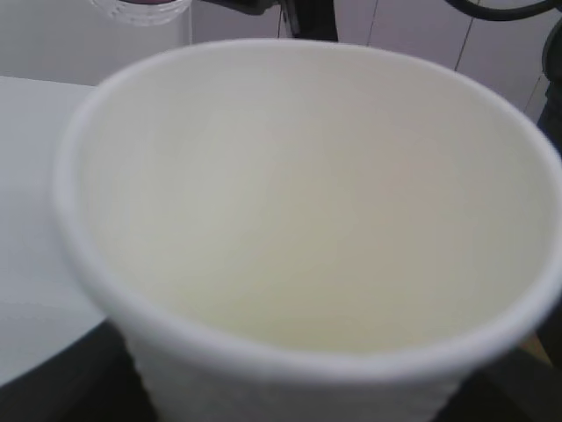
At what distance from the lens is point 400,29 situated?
1.594 meters

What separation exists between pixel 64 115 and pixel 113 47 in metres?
0.494

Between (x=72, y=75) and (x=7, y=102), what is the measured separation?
0.425 m

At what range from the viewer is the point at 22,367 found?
8.84 inches

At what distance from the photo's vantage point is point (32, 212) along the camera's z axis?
326mm

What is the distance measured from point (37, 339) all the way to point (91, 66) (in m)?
0.755

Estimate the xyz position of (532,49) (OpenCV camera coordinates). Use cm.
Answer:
(88.3, -51.6, 153.0)

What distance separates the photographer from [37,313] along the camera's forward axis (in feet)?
0.829

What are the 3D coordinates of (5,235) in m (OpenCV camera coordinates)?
(-0.191, 0.027, 0.302)

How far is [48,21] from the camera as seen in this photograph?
79.5cm

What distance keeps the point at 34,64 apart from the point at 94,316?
2.364ft

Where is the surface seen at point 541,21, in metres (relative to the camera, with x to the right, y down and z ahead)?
(0.884, -0.594, 1.478)

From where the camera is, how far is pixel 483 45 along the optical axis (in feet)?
5.124

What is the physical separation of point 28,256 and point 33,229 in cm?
2.9

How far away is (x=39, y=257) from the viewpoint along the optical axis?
11.39 inches

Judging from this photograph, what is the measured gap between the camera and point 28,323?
24.6 cm

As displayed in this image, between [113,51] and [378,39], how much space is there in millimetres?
1069

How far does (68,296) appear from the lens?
266 mm
